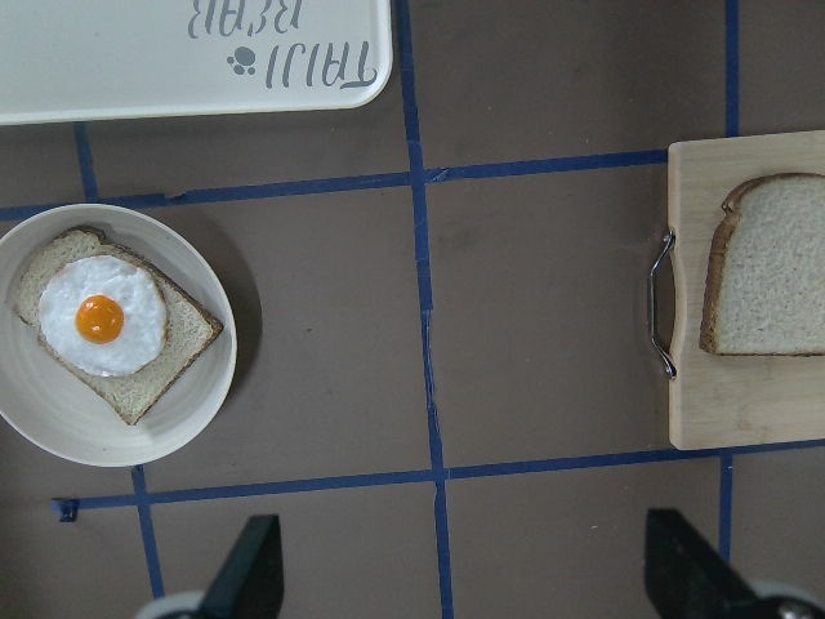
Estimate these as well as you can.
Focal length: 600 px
**Question:** Looking across the image horizontally, which side of the gripper fingers is the bread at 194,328 on?
**Answer:** Left.

**Question:** The bread is the target. Which way does the plate at 49,406 have to move in the image to reach it, right or left?
**Answer:** Right.

**Question:** Looking at this image, if the gripper moves 40 centimeters forward, will the fingertips stop short of the bread?
**Answer:** No.

